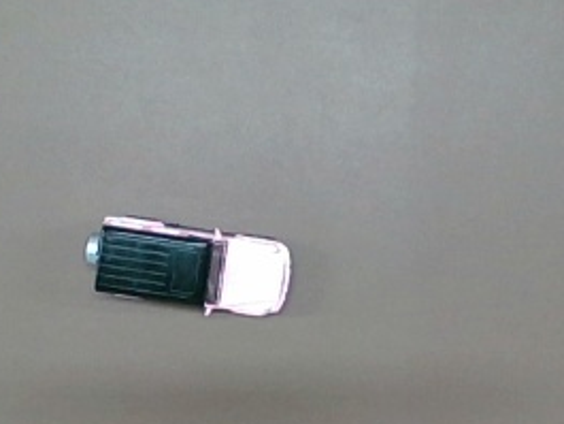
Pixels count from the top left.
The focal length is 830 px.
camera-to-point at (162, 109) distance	0.565 meters
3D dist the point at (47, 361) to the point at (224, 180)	0.177 meters
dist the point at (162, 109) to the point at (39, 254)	0.130 meters
